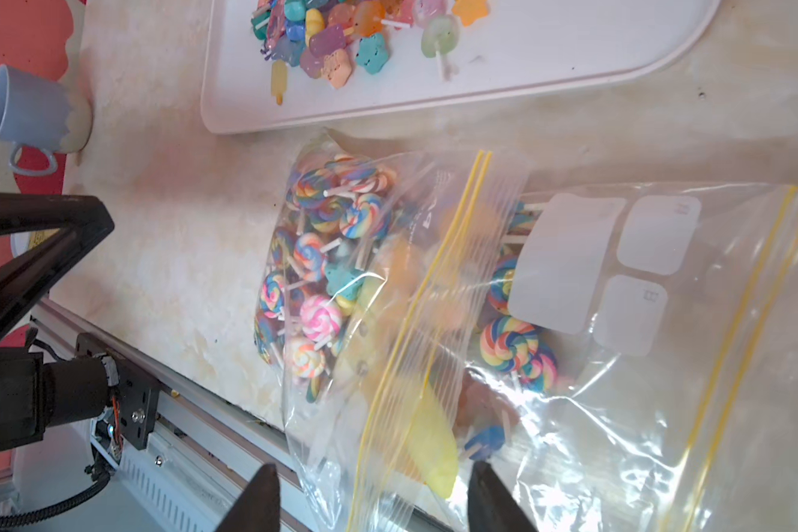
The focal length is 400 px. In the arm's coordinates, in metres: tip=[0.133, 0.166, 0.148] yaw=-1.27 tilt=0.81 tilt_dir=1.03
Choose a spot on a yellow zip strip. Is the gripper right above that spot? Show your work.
Yellow zip strip: at (792, 251)
Where the gripper would land: (496, 409)
Gap right in the picture ≈ 0.090 m
Gap up in the picture ≈ 0.056 m
Picture right, in the arm's axes = (cos(yaw), sin(yaw)) = (cos(-1.27), sin(-1.27)) = (0.296, -0.955)
Picture up, in the arm's axes = (-sin(yaw), cos(yaw)) = (0.955, 0.296)
Move = gap right × picture right + gap up × picture up = 0.090 × (0.296, -0.955) + 0.056 × (0.955, 0.296) = (0.080, -0.069) m
Target = tip + move = (0.133, 0.166) + (0.080, -0.069) = (0.213, 0.097) m
Distance to move = √(0.080² + (-0.069)²) = 0.106 m
Lined up (within 0.02 m)? 0.106 ≥ 0.02, so no
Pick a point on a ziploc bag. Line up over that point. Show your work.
Ziploc bag: at (388, 233)
Where the gripper would land: (496, 409)
Gap right in the picture ≈ -0.050 m
Gap up in the picture ≈ 0.073 m
Picture right, in the arm's axes = (cos(yaw), sin(yaw)) = (cos(-1.27), sin(-1.27)) = (0.296, -0.955)
Picture up, in the arm's axes = (-sin(yaw), cos(yaw)) = (0.955, 0.296)
Move = gap right × picture right + gap up × picture up = -0.050 × (0.296, -0.955) + 0.073 × (0.955, 0.296) = (0.055, 0.069) m
Target = tip + move = (0.133, 0.166) + (0.055, 0.069) = (0.188, 0.235) m
Distance to move = √(0.055² + 0.069²) = 0.088 m
Lined up before the move (within 0.02 m)? 0.088 ≥ 0.02, so no
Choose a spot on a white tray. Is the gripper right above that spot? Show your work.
White tray: at (604, 6)
Where the gripper would land: (496, 409)
Gap right in the picture ≈ 0.044 m
Gap up in the picture ≈ 0.176 m
Picture right, in the arm's axes = (cos(yaw), sin(yaw)) = (cos(-1.27), sin(-1.27)) = (0.296, -0.955)
Picture up, in the arm's axes = (-sin(yaw), cos(yaw)) = (0.955, 0.296)
Move = gap right × picture right + gap up × picture up = 0.044 × (0.296, -0.955) + 0.176 × (0.955, 0.296) = (0.181, 0.010) m
Target = tip + move = (0.133, 0.166) + (0.181, 0.010) = (0.314, 0.176) m
Distance to move = √(0.181² + 0.010²) = 0.181 m
Lined up (within 0.02 m)? 0.181 ≥ 0.02, so no
